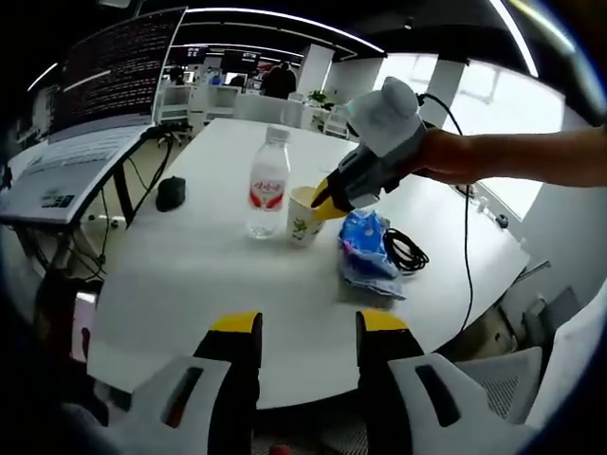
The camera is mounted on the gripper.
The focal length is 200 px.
Q: I'd like to know the width of the bottle.
A) 4.6 cm
B) 7.4 cm
C) 11.7 cm
A: A
Q: what depth is the mouse at
A) 30.0 cm
B) 14.5 cm
A: A
Q: The paper cup or the bottle, which one's closer?
A) the bottle
B) the paper cup
A: A
Q: Taking depth into account, what's the distance between the paper cup at pixel [304, 227] and the mouse at pixel [172, 189]?
A) 25.4 cm
B) 13.1 cm
A: A
